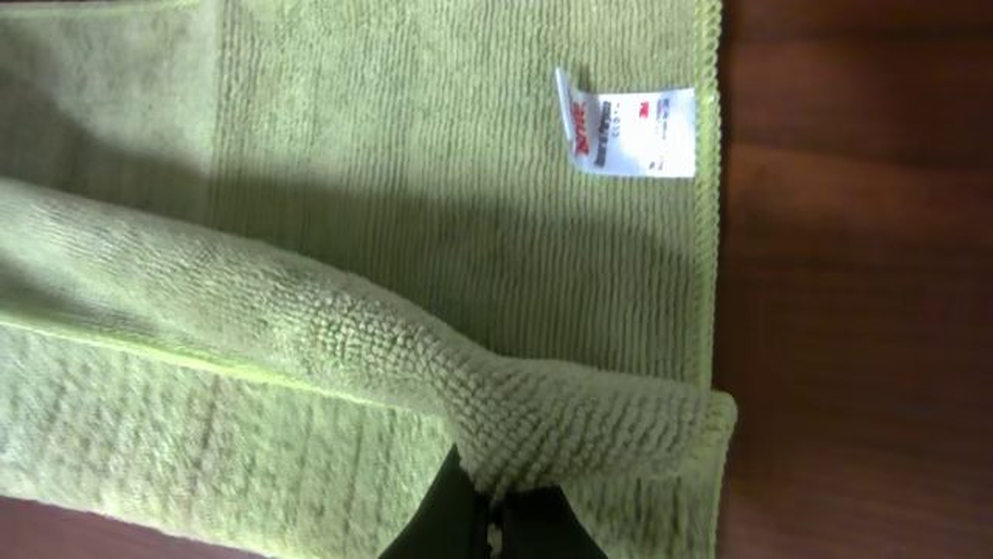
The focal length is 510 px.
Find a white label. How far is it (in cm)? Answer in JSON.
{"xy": [629, 129], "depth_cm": 12.8}
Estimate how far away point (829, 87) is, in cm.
11.8
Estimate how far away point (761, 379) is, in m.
0.117
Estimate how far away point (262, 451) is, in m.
0.139
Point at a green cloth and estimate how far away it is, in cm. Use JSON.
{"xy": [245, 388], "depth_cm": 14.2}
